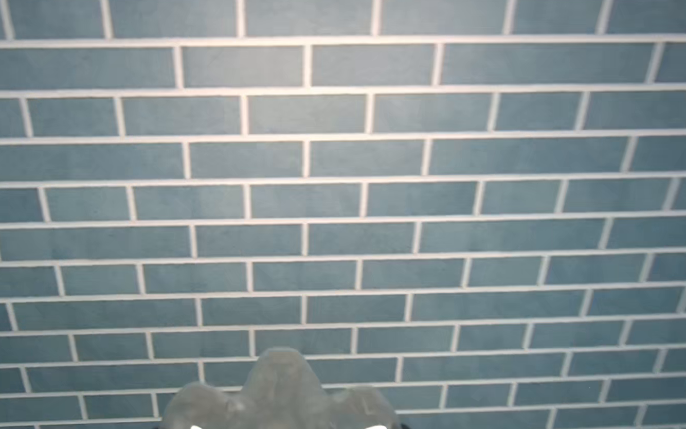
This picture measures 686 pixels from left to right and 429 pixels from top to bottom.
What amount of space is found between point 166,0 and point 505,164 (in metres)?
0.371

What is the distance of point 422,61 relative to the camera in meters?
0.365

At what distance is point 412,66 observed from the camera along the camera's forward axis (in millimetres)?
364

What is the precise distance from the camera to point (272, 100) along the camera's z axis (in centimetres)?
34.2

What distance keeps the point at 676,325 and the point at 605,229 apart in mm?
176

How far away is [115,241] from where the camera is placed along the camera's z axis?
33.8 centimetres

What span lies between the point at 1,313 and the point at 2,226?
0.332 ft

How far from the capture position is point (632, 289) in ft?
1.603

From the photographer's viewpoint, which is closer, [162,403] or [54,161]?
[54,161]

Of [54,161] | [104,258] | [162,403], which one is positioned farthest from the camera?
[162,403]

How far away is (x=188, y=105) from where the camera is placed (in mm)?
326

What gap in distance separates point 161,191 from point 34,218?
5.52 inches

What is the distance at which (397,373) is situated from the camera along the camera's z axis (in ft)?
1.485

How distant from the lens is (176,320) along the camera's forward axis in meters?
0.374

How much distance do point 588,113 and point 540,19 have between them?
104 mm

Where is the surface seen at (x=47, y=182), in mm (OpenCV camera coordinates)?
(-307, -33, 310)

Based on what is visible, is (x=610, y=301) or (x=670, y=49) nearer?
(x=670, y=49)

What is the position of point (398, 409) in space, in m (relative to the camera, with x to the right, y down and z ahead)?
(0.070, 0.242, 0.465)

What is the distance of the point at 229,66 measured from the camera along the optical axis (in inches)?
12.84

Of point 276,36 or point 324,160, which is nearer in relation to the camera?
point 276,36

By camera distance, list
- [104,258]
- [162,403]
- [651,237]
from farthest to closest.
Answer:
[651,237] → [162,403] → [104,258]

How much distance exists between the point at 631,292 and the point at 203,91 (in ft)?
1.787

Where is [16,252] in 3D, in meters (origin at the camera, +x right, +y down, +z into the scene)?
(-0.358, 0.037, 0.317)
